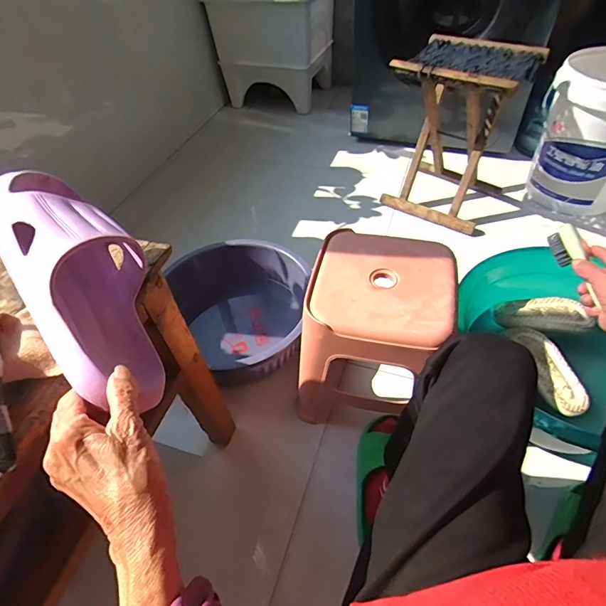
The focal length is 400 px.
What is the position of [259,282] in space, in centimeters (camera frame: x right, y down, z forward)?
(-11.6, -5.6, 105.9)

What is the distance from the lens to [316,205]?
1.377 meters

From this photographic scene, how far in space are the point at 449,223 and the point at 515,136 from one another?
2.113ft

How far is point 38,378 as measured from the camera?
1.167 feet

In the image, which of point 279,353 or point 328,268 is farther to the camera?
point 279,353

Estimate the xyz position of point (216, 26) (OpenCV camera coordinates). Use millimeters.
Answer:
(-347, -1110, 1603)

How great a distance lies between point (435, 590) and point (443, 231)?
1.086m

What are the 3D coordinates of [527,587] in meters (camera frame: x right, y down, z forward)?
(0.125, 0.159, 0.223)

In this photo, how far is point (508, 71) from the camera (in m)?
1.012

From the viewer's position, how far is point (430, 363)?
445mm

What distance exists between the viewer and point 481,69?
3.300ft

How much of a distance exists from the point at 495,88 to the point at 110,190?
1.894 meters

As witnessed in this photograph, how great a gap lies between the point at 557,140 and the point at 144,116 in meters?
1.718

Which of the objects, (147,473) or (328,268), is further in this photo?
(328,268)

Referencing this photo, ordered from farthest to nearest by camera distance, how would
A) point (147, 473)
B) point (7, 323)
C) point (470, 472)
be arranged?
point (7, 323) > point (470, 472) > point (147, 473)

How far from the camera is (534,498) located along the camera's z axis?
0.711 m

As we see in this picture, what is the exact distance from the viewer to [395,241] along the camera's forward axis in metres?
0.740

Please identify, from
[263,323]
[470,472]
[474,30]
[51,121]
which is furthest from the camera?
[51,121]

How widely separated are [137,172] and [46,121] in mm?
447

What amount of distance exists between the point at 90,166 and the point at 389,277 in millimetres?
1943

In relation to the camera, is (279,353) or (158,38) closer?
(279,353)

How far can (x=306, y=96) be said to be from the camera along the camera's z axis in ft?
5.541

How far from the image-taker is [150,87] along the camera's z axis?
1808 millimetres
